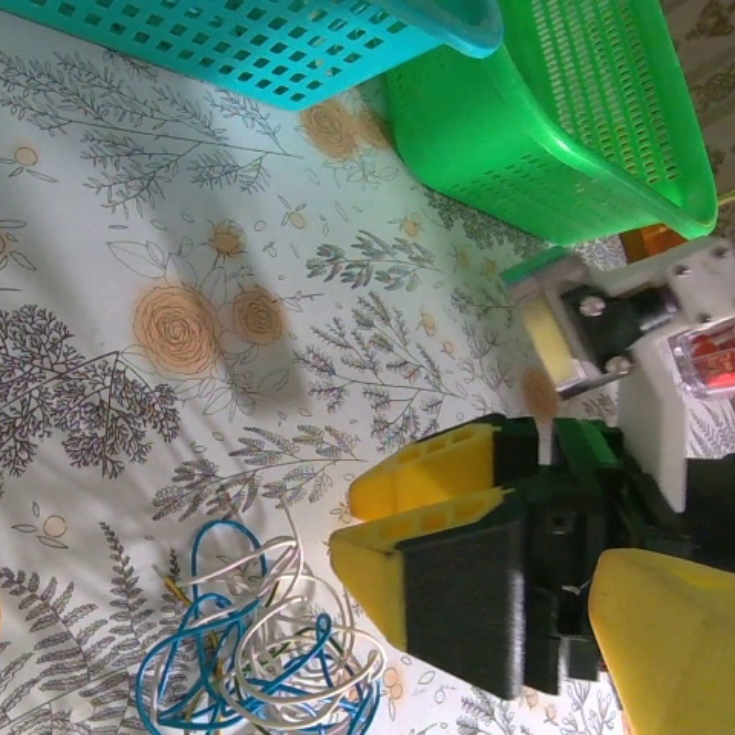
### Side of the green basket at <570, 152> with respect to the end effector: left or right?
right

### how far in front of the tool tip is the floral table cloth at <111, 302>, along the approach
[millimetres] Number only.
151

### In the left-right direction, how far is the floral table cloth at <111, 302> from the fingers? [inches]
left: 2.7

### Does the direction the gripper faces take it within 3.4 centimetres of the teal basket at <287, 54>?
nope

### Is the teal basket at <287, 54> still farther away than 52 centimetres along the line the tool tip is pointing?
nope

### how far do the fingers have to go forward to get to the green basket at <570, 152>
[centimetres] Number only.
24.3

